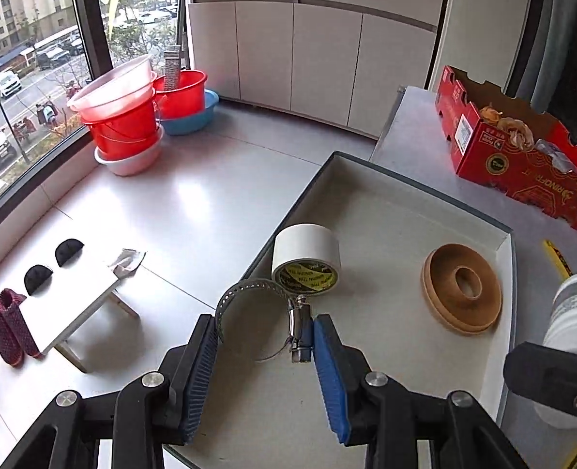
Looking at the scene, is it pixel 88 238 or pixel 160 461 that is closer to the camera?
pixel 160 461

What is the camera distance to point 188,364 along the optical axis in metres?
0.080

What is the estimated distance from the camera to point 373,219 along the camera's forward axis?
0.904ft

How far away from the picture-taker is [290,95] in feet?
4.222

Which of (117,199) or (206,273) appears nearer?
(206,273)

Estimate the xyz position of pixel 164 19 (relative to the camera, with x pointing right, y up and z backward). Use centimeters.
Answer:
(-61.6, 114.5, -116.0)

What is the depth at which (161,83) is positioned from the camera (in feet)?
4.006

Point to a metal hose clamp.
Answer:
(257,306)

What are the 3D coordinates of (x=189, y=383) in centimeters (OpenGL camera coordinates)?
(-2.7, -4.2, -7.4)

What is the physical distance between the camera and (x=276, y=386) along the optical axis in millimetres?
174

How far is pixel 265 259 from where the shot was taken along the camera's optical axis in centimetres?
20.4

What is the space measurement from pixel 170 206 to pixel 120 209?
0.209m

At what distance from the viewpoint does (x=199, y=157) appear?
3.968 ft

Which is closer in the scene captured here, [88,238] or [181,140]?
[88,238]

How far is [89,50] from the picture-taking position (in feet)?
2.928

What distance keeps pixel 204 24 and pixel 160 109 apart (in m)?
0.493

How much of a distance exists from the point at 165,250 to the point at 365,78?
1.005 metres

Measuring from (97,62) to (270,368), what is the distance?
1.403 metres
